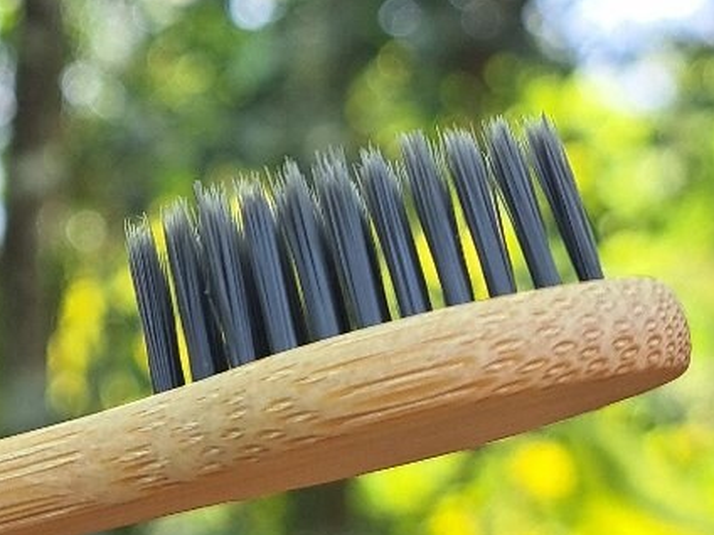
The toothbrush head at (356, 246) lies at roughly 150mm from the camera.
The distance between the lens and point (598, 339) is 134mm.
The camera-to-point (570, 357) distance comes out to 133mm.
